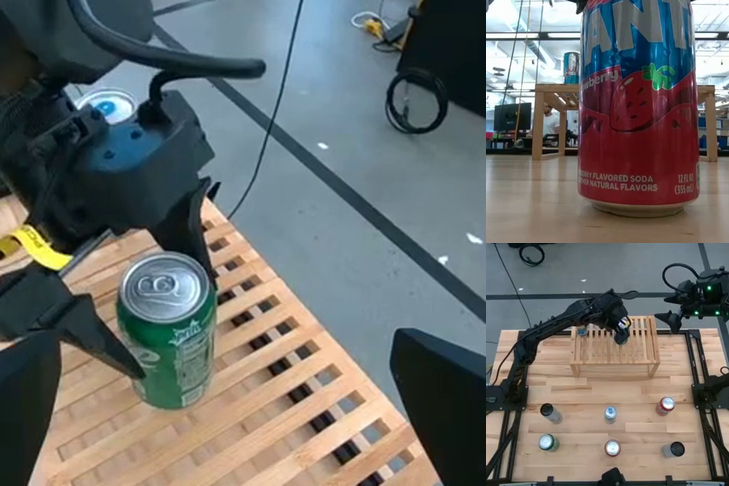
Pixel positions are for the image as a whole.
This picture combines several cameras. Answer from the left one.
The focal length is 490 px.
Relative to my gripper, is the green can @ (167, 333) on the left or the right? left
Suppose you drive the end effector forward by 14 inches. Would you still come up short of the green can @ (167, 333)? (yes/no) no
